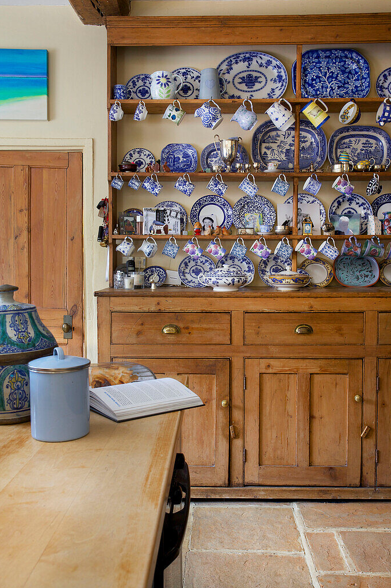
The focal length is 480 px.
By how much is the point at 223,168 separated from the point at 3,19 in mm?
1642

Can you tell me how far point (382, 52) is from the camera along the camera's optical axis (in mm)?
2897

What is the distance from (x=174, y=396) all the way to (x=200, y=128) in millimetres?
2220

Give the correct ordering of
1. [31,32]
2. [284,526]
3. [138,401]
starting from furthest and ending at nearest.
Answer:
[31,32] → [284,526] → [138,401]

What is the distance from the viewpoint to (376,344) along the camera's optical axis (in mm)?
2440

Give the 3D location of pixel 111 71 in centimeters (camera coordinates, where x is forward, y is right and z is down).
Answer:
(282, -49, -131)

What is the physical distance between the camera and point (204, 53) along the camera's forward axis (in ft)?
9.61

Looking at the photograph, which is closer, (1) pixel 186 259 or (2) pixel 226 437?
(2) pixel 226 437

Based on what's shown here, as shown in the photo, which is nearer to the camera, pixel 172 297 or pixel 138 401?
pixel 138 401

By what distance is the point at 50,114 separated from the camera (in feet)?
9.76

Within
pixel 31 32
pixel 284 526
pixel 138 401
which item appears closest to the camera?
pixel 138 401

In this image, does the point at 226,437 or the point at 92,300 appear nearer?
the point at 226,437

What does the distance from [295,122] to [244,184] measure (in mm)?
518

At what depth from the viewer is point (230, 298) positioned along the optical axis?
2.45 m

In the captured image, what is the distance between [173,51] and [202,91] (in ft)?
1.28

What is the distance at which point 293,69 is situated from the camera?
2.89 meters

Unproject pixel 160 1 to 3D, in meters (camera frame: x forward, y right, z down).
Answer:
(2.90, -0.22, -1.78)

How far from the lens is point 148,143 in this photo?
2996 mm

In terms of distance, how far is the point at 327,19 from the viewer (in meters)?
2.65

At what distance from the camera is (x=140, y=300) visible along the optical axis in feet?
8.13

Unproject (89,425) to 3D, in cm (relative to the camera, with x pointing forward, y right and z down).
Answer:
(101, -22, 28)

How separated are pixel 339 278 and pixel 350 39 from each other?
53.5 inches

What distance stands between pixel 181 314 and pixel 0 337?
1.49 meters
